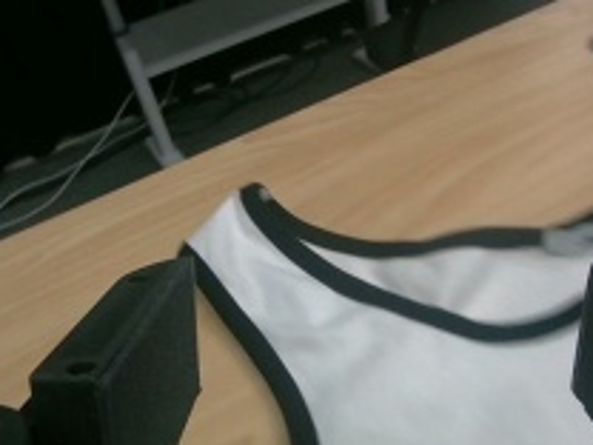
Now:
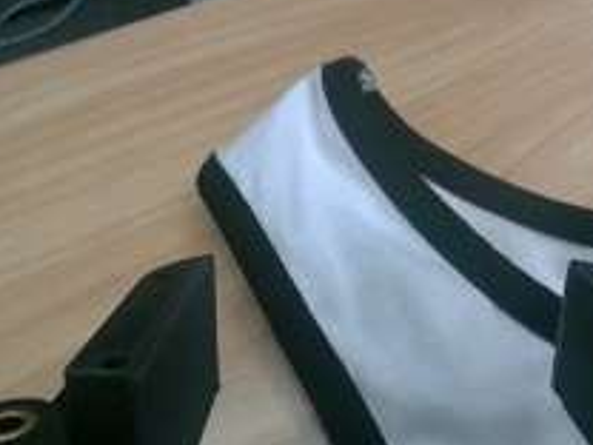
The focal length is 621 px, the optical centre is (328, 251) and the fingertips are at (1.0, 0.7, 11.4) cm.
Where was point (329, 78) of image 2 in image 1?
[244, 197]
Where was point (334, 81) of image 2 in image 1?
[247, 198]
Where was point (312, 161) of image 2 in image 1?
[239, 240]
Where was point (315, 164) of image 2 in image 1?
[241, 241]
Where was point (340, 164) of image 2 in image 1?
[257, 240]
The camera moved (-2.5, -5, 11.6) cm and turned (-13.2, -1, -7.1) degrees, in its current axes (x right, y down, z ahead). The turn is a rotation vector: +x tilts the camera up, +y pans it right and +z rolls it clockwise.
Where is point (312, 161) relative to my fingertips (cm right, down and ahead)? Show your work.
Same point in image 1: (239, 240)
Lens distortion: small
With the camera's turn undone = (239, 240) rotated by (13.2, 1, 7.1) degrees = (258, 83)
Disparity in y = 83 − 161 = -78 px
Pixels from centre = 83 − 251 = -168 px
Depth = (focal length × move down − pixels from centre × move ahead) ÷ disparity = (621 × (-5) − (-168) × 11.6) ÷ (-78) = (-3105 − (-1948.8)) ÷ (-78) = -1156.2 ÷ (-78) = 14.8 cm
Right of the camera = (x − centre x) × depth ÷ focal length = (312 − 328) × 14.8 ÷ 621 = -0.4 cm
Down from the camera = (y − centre y) × depth ÷ focal length = (161 − 251) × 14.8 ÷ 621 = -2.1 cm
Offset = (right, down, depth) − fingertips = (-0.4, -2.1, 14.8) − (1.0, 0.7, 11.4) = (-1.4, -2.8, 3.4) cm
Between the fingers? no
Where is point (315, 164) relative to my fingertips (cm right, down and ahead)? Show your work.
Same point in image 1: (241, 241)
Lens distortion: small
With the camera's turn undone = (241, 241) rotated by (13.2, 1, 7.1) degrees = (260, 85)
Disparity in y = 85 − 164 = -79 px
Pixels from centre = 85 − 251 = -166 px
Depth = (focal length × move down − pixels from centre × move ahead) ÷ disparity = (621 × (-5) − (-166) × 11.6) ÷ (-79) = (-3105 − (-1925.6)) ÷ (-79) = -1179.4 ÷ (-79) = 14.9 cm
Right of the camera = (x − centre x) × depth ÷ focal length = (315 − 328) × 14.9 ÷ 621 = -0.3 cm
Down from the camera = (y − centre y) × depth ÷ focal length = (164 − 251) × 14.9 ÷ 621 = -2.1 cm
Offset = (right, down, depth) − fingertips = (-0.3, -2.1, 14.9) − (1.0, 0.7, 11.4) = (-1.3, -2.8, 3.5) cm
Between the fingers? no
